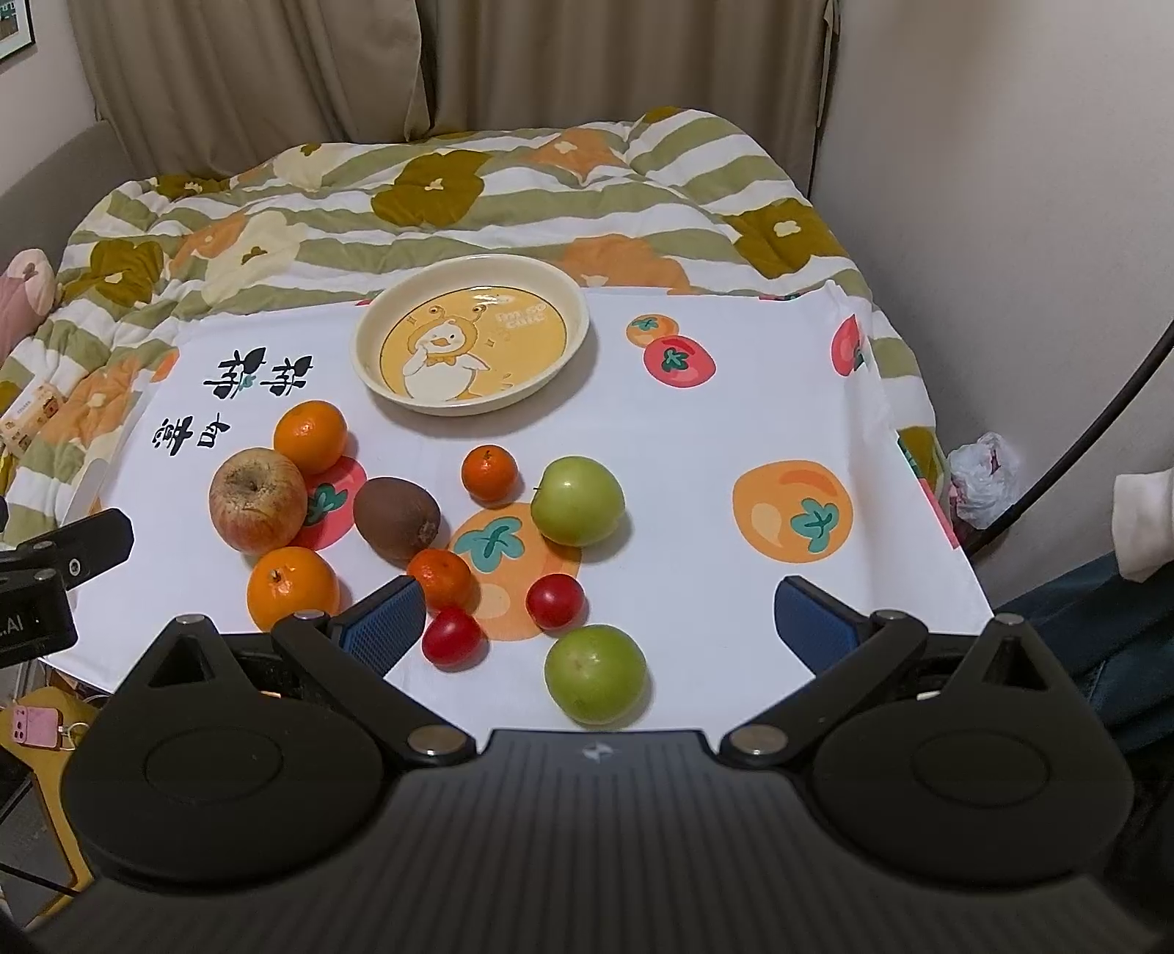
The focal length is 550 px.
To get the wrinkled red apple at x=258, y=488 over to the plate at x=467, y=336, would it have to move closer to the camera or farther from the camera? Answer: Farther.
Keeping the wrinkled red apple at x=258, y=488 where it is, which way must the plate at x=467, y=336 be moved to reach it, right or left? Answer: Left.
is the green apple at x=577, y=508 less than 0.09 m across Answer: Yep.
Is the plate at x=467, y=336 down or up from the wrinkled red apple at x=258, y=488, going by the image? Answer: Up.
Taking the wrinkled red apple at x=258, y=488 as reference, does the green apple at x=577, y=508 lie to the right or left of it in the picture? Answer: Right.
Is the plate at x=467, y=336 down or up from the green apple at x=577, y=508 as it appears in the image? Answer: Up.
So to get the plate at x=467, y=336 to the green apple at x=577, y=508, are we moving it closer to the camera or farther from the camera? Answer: Closer.
